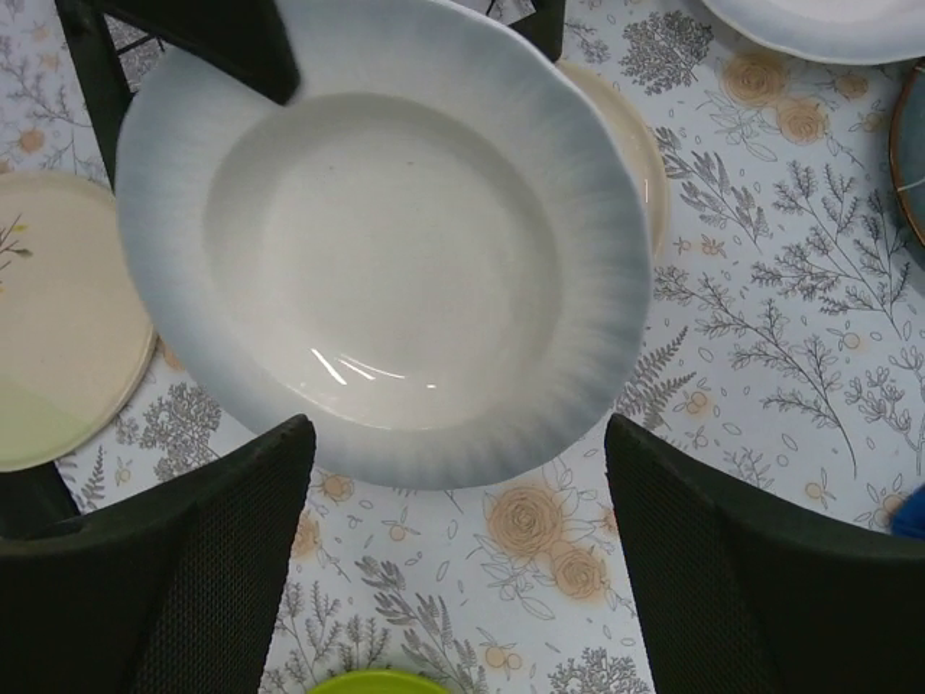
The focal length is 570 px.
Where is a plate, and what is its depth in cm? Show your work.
Location: (383, 232)
Endpoints: (123, 245), (648, 245)
Apparent size = 648 - 123 = 525 px
Actual size ≈ 19.6 cm
Depth = focal length × actual size / apparent size = 570 × 19.6 / 525 = 21.3 cm
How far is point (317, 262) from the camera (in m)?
0.236
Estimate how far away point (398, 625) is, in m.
0.333
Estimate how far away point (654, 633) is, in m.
0.111
